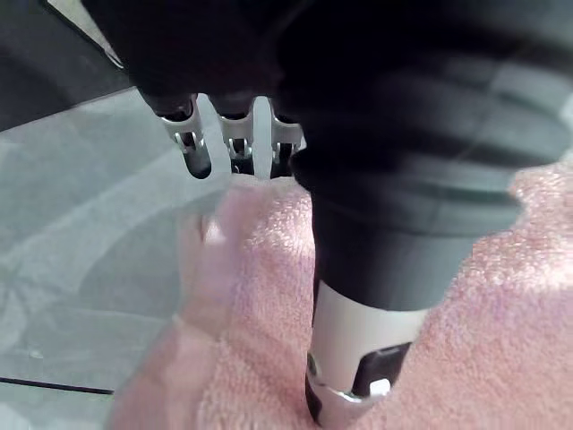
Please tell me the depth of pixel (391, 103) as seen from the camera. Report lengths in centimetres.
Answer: In camera coordinates, pixel (391, 103) has a depth of 4.9 centimetres.
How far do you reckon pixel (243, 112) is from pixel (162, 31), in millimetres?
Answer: Taking depth into account, pixel (243, 112) and pixel (162, 31) are 70 millimetres apart.
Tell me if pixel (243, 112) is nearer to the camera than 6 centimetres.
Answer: no
